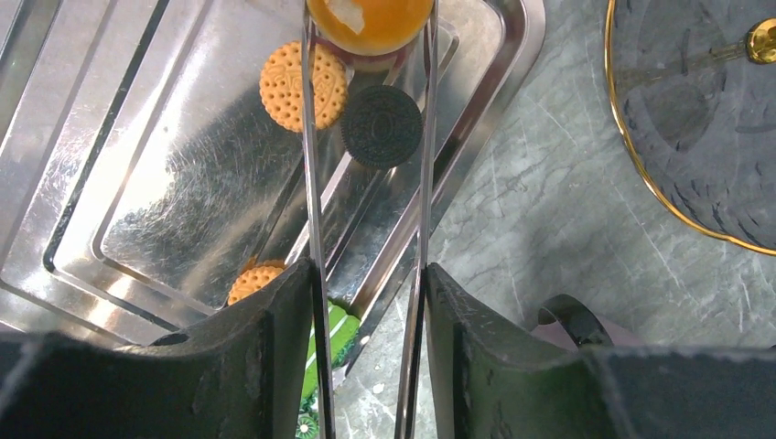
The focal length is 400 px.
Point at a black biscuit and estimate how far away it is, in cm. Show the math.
Pixel: (382, 127)
Edges: (362, 89), (400, 164)
Apparent span = √((400 - 362)² + (164 - 89)²) = 84 px
Real span ≈ 4.6 cm
Depth = focal length · real span / apparent span = 400 · 4.6 / 84 = 21.9 cm
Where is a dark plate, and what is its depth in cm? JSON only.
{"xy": [696, 111], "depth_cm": 23.8}
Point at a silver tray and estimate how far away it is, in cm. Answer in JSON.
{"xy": [137, 184], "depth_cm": 23.2}
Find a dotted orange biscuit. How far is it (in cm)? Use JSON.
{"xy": [285, 91], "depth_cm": 21.5}
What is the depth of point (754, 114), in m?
0.240
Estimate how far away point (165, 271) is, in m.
0.242
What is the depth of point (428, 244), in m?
0.242
